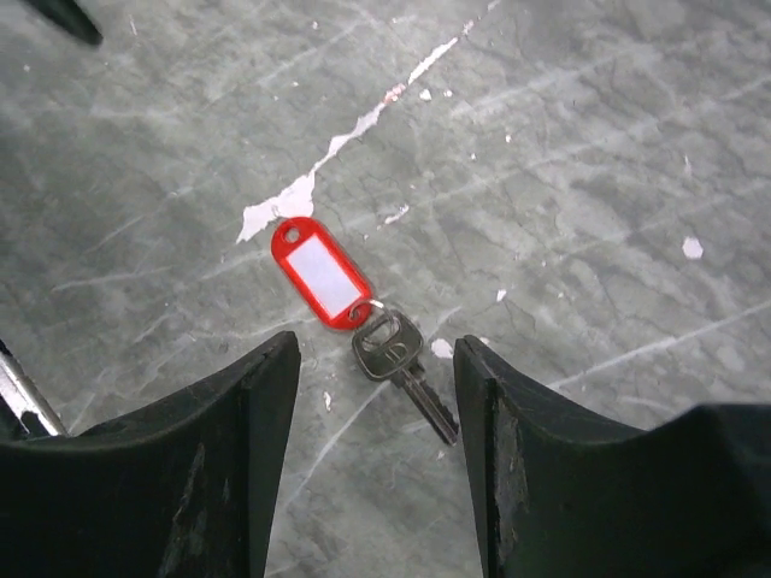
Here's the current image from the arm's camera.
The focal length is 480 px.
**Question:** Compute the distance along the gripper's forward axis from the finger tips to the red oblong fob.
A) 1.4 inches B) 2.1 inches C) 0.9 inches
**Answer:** A)

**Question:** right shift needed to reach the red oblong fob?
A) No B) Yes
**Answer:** A)

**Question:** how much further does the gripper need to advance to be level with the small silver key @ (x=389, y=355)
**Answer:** 0.3 inches

